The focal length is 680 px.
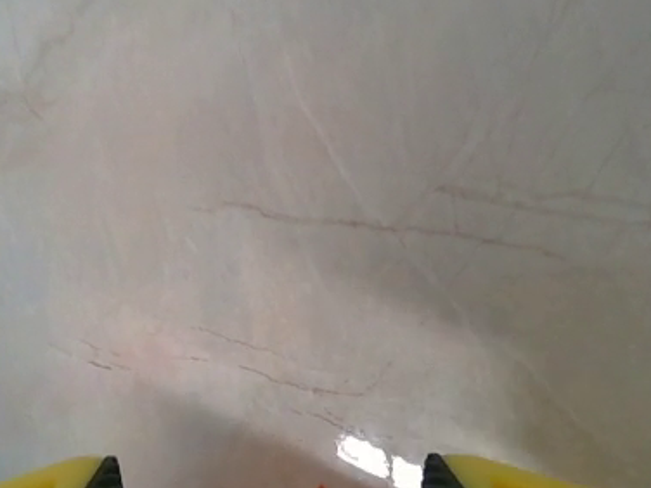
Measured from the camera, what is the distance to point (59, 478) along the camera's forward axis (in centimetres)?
8.0

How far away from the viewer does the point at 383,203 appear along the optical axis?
10.9 cm

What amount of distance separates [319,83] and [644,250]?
0.180 ft

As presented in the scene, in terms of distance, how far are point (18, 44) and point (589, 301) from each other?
147 millimetres

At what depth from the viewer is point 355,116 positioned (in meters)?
0.11

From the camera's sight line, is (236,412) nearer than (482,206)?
No

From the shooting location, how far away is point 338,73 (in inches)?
4.35

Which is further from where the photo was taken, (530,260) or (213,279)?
(213,279)

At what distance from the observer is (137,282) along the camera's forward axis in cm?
15.0

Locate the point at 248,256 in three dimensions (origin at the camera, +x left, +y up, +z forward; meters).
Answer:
(0.015, -0.002, 0.128)

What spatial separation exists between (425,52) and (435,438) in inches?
2.35

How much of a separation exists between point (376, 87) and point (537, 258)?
0.116 feet

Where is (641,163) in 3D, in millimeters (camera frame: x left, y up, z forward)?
(-38, 10, 87)

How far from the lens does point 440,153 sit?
0.10 m

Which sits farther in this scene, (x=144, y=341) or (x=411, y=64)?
(x=144, y=341)

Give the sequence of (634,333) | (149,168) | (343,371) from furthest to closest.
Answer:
(149,168), (343,371), (634,333)

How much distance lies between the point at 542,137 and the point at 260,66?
0.05 metres

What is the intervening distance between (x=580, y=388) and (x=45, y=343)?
138 millimetres

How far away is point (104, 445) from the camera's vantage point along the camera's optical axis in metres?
0.17

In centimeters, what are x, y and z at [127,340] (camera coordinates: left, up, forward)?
(4.6, -2.2, 15.5)

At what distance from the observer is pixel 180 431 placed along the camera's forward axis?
148mm

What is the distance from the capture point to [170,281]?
14.3cm

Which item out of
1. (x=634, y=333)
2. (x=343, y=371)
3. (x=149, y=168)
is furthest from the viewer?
(x=149, y=168)
